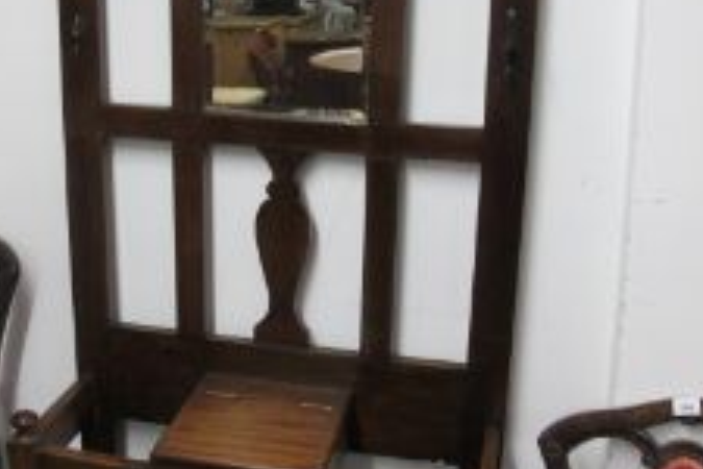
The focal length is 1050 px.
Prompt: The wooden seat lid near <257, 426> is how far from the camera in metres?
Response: Roughly 1.65m from the viewpoint.

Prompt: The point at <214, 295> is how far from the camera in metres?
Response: Roughly 1.86m from the viewpoint.

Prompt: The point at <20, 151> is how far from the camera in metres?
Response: Roughly 1.94m from the viewpoint.

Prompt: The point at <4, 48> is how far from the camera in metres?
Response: Roughly 1.89m from the viewpoint.

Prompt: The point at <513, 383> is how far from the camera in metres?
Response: Roughly 1.76m from the viewpoint.

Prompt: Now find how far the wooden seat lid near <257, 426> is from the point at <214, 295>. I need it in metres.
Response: Straight line: 0.29m.

